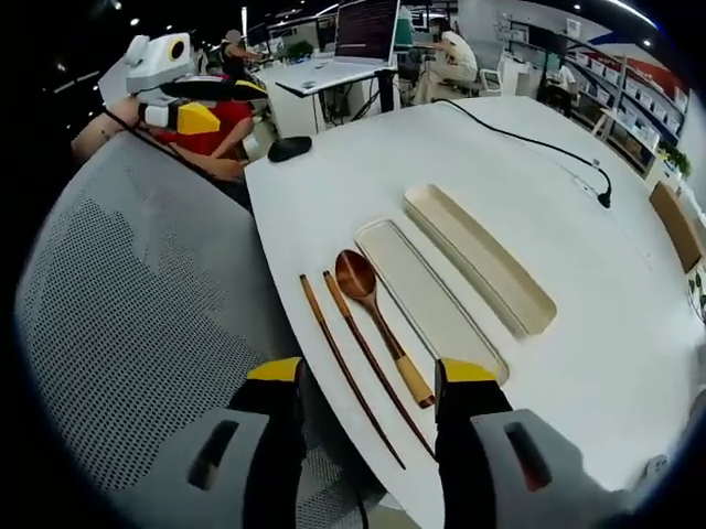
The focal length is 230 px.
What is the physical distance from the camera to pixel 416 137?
1.445ft

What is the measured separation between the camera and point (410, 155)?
39.6cm

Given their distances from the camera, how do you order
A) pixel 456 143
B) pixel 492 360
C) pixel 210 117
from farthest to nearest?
pixel 456 143 → pixel 492 360 → pixel 210 117

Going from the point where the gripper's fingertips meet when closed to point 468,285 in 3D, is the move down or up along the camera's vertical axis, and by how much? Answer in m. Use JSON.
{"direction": "up", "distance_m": 0.026}

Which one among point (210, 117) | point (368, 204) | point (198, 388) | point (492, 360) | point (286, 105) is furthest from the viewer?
point (286, 105)

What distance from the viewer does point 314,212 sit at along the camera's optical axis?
1.102 feet

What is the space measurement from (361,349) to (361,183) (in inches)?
10.07

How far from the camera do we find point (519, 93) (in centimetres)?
247.5

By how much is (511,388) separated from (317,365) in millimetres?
197

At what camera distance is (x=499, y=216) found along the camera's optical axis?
0.292 metres

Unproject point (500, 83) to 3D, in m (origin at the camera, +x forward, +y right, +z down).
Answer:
(1.705, 1.533, -1.979)

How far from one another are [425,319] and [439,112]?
1.862 ft

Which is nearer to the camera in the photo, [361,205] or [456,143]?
[361,205]

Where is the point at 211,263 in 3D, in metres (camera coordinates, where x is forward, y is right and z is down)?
(0.216, -0.166, 0.005)

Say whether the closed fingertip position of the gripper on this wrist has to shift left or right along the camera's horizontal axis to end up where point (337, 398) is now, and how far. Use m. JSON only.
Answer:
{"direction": "left", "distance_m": 0.036}

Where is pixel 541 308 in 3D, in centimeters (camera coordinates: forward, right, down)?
(19.8, 19.5, 5.3)

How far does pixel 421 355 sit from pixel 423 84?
262.7 cm

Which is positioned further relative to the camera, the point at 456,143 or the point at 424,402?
the point at 456,143

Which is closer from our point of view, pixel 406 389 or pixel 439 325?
pixel 406 389

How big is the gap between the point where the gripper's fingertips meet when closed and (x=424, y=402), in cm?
9.9

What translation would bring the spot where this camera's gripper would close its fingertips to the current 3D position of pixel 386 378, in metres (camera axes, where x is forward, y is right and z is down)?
(0.069, 0.010, 0.056)

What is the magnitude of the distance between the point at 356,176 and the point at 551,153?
48.8 centimetres

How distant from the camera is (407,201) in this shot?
30.0 centimetres

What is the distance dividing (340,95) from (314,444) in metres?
2.752

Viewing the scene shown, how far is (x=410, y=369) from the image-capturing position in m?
0.195

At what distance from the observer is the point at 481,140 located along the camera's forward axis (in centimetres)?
42.2

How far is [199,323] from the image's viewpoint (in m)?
0.159
